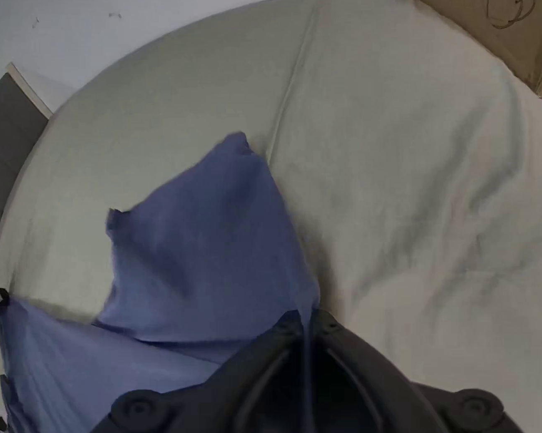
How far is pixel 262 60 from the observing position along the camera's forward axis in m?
0.292

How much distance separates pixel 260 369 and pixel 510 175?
0.243m

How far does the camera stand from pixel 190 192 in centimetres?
20.9

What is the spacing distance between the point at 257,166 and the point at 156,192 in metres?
0.108

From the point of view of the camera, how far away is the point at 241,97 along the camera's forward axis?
0.257m

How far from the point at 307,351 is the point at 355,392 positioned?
30mm

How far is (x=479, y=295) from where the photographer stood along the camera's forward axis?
0.364ft

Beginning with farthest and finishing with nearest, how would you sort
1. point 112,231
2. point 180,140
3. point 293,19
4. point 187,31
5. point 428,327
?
point 187,31, point 293,19, point 180,140, point 112,231, point 428,327

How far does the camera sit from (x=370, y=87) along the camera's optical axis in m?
0.216

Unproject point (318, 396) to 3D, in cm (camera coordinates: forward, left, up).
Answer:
(7.8, -1.7, -7.4)

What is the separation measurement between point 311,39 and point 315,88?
14.7cm

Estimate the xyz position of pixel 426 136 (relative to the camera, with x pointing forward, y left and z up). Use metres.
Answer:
(0.173, -0.137, 0.073)

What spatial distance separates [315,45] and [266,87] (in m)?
0.121

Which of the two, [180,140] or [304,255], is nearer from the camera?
[304,255]

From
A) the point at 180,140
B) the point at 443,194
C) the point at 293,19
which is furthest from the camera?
the point at 293,19

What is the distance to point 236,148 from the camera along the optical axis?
0.701 ft

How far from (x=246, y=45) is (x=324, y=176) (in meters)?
0.315

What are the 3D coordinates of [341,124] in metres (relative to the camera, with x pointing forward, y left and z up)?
(0.200, -0.064, 0.086)

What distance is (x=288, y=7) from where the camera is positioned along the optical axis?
0.413 metres

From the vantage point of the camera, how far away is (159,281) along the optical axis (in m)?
0.184

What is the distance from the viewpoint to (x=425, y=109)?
18.6 cm

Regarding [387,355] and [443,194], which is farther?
[443,194]

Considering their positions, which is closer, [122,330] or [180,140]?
[122,330]
